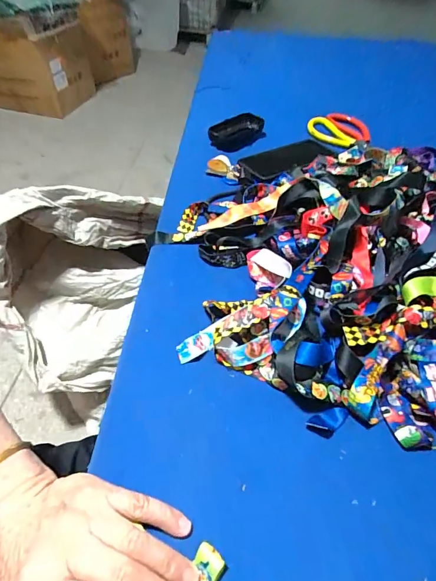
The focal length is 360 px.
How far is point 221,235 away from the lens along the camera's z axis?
460 mm

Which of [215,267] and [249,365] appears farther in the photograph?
[215,267]

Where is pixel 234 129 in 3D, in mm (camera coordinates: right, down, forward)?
(30, -295, 668)

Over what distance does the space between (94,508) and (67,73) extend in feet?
8.619

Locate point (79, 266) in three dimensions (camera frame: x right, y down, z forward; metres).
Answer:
(-0.367, -0.063, 0.970)

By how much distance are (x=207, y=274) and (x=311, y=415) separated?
7.60 inches

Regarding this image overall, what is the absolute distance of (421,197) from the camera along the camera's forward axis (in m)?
0.431

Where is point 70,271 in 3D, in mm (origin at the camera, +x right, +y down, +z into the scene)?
(-385, -49, 955)

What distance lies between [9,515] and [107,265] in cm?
77.7

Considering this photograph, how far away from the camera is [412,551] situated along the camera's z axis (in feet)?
0.889

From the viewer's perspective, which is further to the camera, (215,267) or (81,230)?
(81,230)

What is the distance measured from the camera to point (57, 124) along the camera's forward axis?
2.113m

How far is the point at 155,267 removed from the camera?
440 millimetres

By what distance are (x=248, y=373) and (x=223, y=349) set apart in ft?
0.117

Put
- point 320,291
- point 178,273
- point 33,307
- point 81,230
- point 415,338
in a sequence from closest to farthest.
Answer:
point 415,338, point 320,291, point 178,273, point 81,230, point 33,307

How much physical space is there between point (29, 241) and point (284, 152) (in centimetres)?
66.1

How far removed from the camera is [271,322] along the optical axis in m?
0.354

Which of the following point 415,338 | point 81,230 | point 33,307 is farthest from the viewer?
point 33,307

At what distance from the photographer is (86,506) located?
25.5cm

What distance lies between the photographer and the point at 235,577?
0.262 metres

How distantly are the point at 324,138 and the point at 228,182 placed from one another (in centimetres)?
23.1

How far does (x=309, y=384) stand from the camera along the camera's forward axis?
332mm
